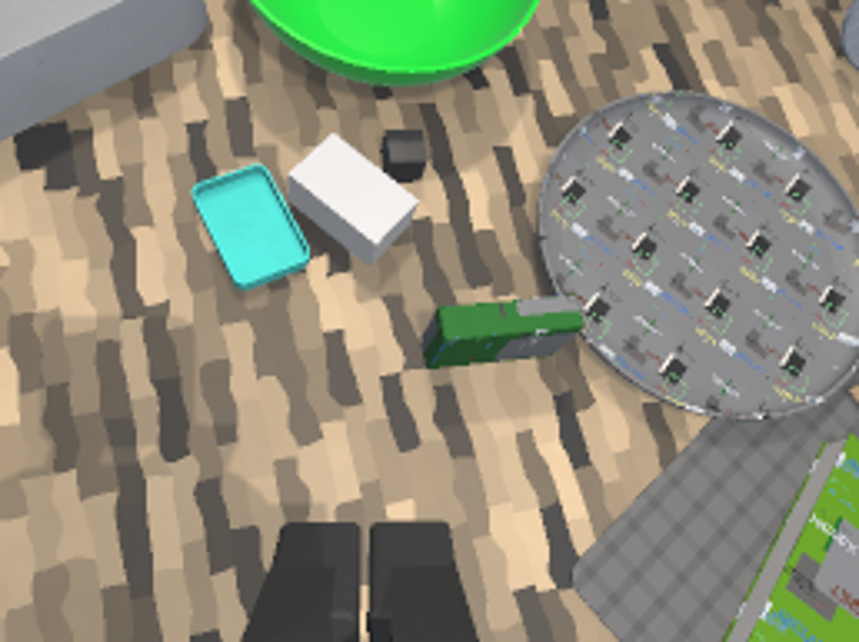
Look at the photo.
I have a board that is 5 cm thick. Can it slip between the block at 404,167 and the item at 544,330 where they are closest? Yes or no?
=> yes
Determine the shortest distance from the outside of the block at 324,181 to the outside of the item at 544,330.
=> 5 cm
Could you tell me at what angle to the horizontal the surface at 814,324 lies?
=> 1 deg
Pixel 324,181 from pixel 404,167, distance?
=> 5 cm
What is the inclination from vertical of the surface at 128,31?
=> 0 deg
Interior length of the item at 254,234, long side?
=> 6 cm
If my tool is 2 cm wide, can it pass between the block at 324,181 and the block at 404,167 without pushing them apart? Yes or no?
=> no
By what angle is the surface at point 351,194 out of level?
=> 1 deg
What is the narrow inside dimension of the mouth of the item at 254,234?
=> 4 cm
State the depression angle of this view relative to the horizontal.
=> 65 deg
